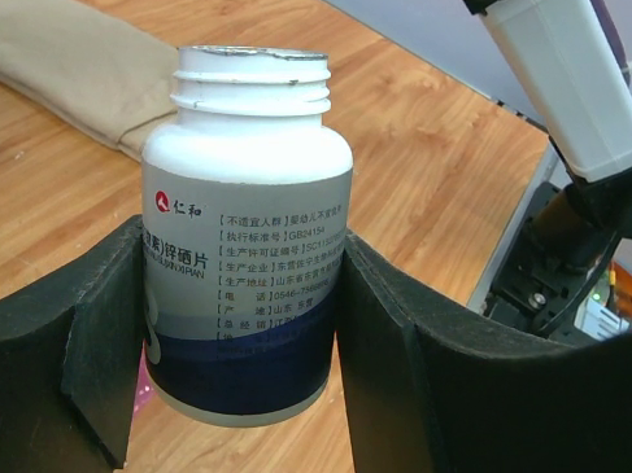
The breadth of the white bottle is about 0.046 meters.
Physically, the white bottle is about 0.083 meters in length.
